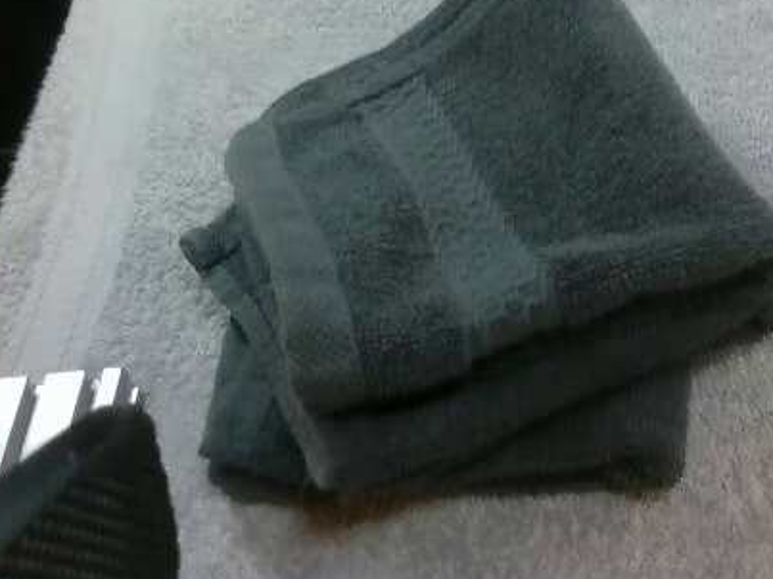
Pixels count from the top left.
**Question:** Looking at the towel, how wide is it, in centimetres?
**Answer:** 17.0

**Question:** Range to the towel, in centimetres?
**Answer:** 32.9

